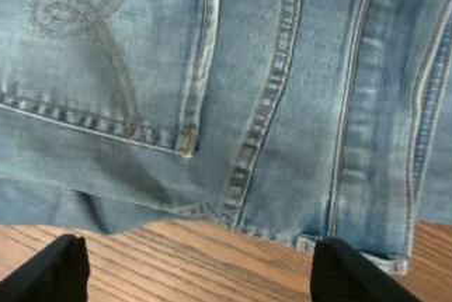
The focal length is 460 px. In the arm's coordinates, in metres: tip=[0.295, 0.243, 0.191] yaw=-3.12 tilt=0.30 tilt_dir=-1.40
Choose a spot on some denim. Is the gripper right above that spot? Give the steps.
Denim: pixel (240, 89)
Spot straight below the gripper: (212, 121)
Gap right in the image ≈ 0.014 m
Gap up in the image ≈ 0.018 m
Image right, in the arm's axes = (cos(yaw), sin(yaw)) = (cos(-3.12), sin(-3.12)) = (-1.000, -0.022)
Image up, in the arm's axes = (-sin(yaw), cos(yaw)) = (0.022, -1.000)
Move = gap right · image right + gap up · image up = 0.014 · (-1.000, -0.022) + 0.018 · (0.022, -1.000) = (-0.014, -0.018) m
Target = tip + move = (0.295, 0.243) + (-0.014, -0.018) = (0.281, 0.225) m
Distance to move = √((-0.014)² + (-0.018)²) = 0.023 m
Lined up (within 0.02 m)? 0.023 ≥ 0.02, so no
